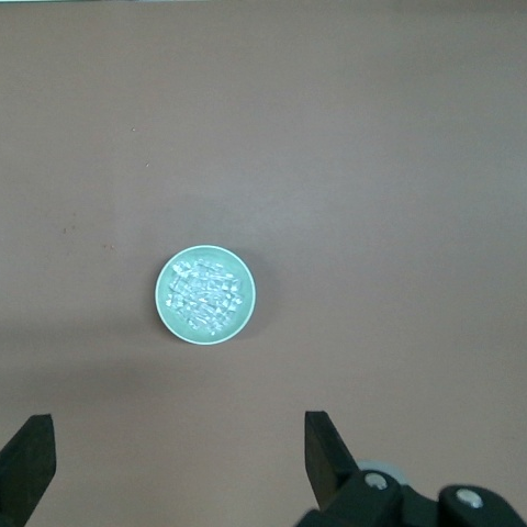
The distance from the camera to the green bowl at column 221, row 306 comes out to 60 centimeters.
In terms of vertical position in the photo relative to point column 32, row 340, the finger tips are further down.
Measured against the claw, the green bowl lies right.
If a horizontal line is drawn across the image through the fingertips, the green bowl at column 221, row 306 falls above it.
